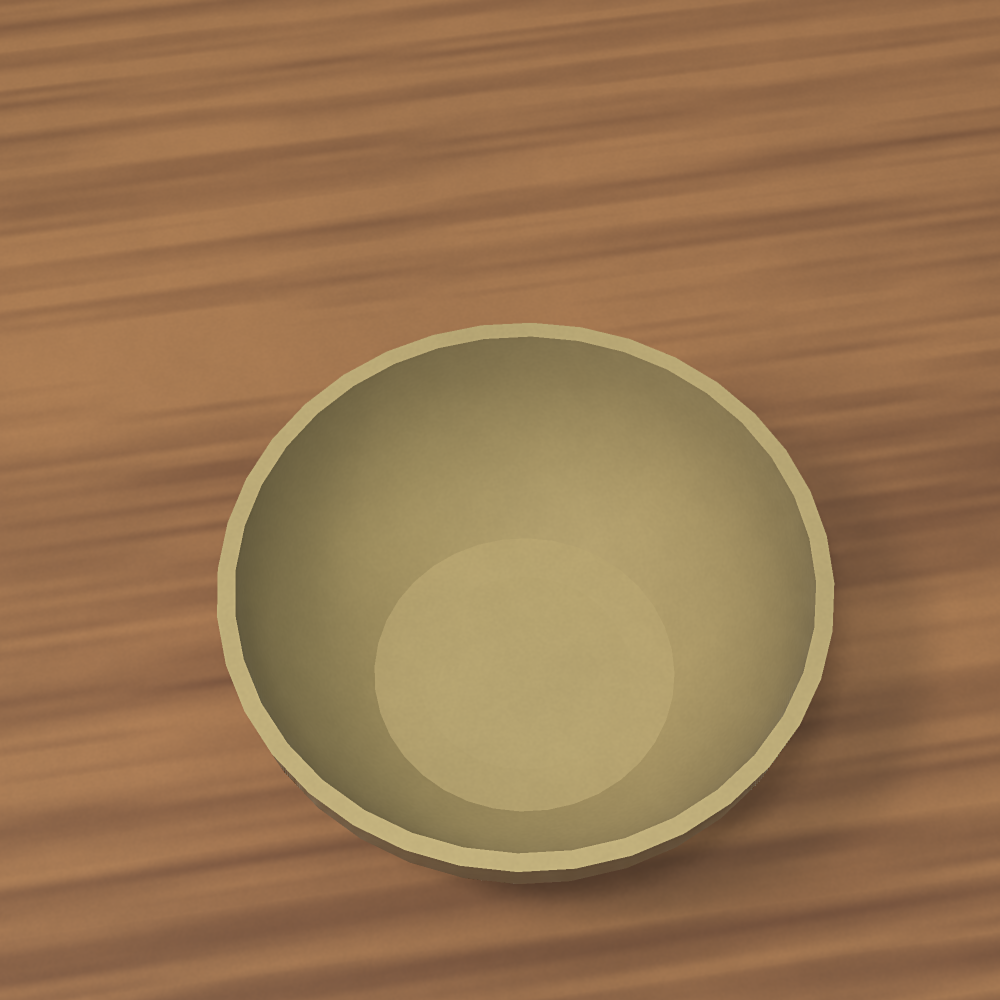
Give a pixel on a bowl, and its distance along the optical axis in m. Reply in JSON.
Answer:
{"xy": [525, 601], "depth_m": 0.369}

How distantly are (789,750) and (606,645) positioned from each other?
38 mm

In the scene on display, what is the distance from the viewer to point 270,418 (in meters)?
0.394

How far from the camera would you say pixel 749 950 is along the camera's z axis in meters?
0.339

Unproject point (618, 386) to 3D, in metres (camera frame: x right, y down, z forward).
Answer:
(0.021, -0.021, 0.359)

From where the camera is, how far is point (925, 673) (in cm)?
36.5

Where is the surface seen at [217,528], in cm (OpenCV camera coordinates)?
(-5.4, 0.5, 38.2)

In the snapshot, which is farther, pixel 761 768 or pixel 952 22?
pixel 952 22

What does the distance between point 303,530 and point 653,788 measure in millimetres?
77

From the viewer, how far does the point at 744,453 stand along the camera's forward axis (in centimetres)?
34.8

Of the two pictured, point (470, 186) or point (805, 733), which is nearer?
point (805, 733)

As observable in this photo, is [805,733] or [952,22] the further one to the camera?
[952,22]

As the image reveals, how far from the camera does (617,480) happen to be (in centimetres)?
36.9

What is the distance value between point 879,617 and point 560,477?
6.5 centimetres

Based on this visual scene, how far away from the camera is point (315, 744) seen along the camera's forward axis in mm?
338

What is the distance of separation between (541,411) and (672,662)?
52 mm

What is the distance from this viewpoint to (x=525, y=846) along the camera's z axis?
33.5cm

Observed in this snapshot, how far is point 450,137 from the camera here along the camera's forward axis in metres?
0.430
